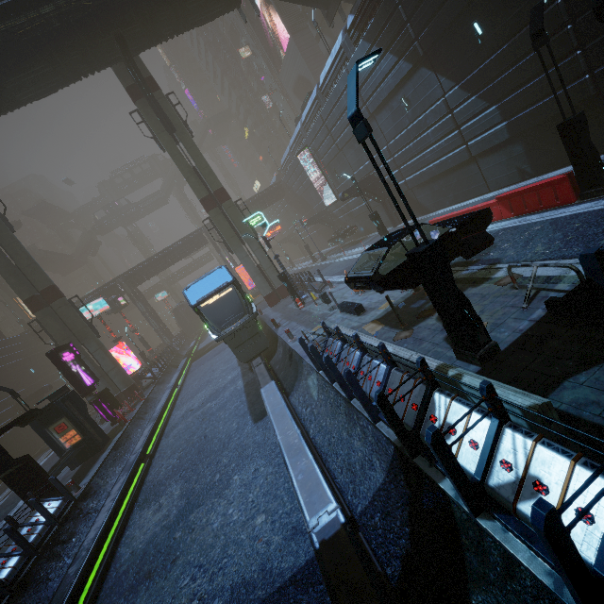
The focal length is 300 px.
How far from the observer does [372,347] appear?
7047 mm

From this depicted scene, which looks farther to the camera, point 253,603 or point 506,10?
point 506,10

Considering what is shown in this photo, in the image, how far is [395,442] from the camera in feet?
17.0

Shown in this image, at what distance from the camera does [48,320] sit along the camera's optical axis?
21.3 meters

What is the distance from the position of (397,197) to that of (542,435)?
2461 centimetres

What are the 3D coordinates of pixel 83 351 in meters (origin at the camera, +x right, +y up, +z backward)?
(-16.12, -3.66, -22.28)

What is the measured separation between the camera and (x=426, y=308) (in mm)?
9117

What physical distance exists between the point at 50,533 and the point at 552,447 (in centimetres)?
1432

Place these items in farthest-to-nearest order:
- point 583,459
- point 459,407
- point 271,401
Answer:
point 271,401
point 459,407
point 583,459

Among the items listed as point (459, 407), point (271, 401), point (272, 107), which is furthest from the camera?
point (272, 107)

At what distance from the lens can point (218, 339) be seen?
15.2m

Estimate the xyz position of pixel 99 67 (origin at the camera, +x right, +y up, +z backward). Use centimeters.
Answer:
(-1351, 1565, -2016)

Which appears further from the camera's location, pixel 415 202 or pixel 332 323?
pixel 415 202

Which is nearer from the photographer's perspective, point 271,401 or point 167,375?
point 271,401

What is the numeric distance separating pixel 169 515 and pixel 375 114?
25.4 metres

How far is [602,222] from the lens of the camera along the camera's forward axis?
7754 millimetres

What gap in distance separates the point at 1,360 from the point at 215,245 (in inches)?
1061

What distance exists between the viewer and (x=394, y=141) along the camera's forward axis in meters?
21.3

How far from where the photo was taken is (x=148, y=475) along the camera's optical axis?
1259 centimetres

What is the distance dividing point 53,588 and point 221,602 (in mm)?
6596

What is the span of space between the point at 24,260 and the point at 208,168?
1421 cm

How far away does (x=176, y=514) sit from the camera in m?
8.96

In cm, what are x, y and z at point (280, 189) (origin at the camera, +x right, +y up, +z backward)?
(-324, 1720, -4606)
